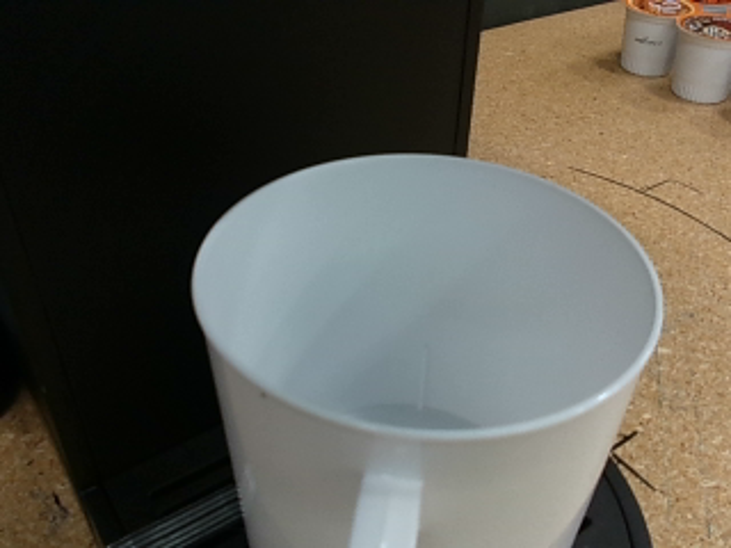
Estimate the camera's range to pixel column 83, row 508.

about 6.8 inches

how far away is pixel column 405, row 288 from pixel column 389, row 67

about 2.0 inches

is the camera less than 10 inches away from pixel column 389, row 67
Reply YES or NO.

YES

What's the distance from my viewpoint to pixel column 293, row 211?

about 5.2 inches

Could you check which is nearer to the camera, pixel column 277, row 439 or pixel column 405, row 288?

pixel column 277, row 439

